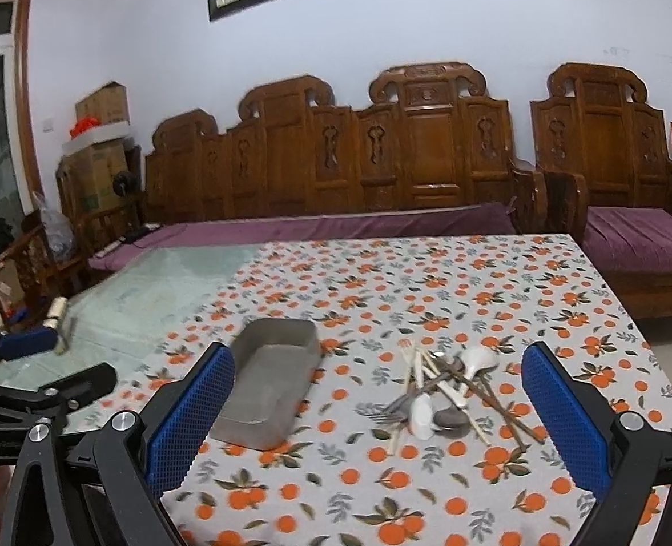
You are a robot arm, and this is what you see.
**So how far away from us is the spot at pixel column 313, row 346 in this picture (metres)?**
0.50 metres

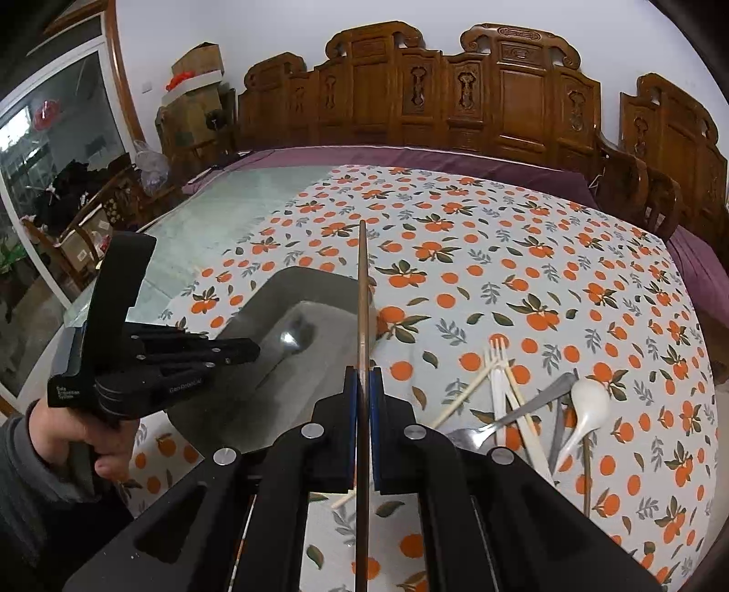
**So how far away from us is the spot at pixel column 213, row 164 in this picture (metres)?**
1.51 metres

